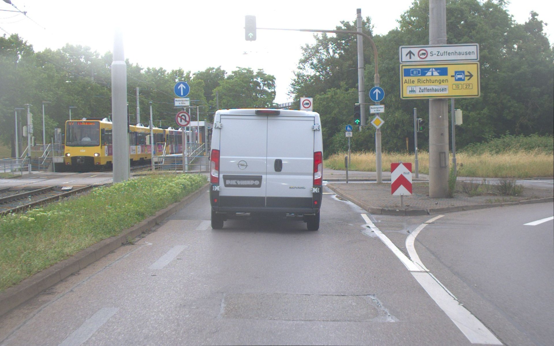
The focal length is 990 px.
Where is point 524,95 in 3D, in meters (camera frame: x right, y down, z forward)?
(18.26, -5.37, 72.53)

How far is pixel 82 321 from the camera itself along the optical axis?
8505 mm

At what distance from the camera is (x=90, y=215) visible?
16.7 meters

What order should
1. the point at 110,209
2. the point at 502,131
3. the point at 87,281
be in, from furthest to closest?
the point at 502,131 → the point at 110,209 → the point at 87,281

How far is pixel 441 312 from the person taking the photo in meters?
9.12

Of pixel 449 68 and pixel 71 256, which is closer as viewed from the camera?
pixel 71 256

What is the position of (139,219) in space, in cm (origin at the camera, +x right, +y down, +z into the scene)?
(-235, 85, 1709)

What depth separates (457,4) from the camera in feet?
236

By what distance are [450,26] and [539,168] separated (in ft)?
95.2

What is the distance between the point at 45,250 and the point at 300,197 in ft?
19.3

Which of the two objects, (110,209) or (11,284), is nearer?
(11,284)

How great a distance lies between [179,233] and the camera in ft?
55.5

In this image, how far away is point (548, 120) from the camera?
70.0 metres

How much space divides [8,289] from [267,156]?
8.21 m

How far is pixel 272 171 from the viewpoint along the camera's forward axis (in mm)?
16982

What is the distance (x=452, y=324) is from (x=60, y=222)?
885 centimetres

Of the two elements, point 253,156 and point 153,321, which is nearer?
point 153,321

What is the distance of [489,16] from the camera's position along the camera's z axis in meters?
71.7

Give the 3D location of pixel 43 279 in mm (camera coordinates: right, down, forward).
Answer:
(-2353, 1114, 10036)

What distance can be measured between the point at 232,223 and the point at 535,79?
5568 cm

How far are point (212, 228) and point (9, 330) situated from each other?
983 cm

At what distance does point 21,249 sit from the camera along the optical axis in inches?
463

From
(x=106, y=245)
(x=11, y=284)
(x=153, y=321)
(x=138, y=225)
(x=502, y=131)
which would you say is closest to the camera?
(x=153, y=321)
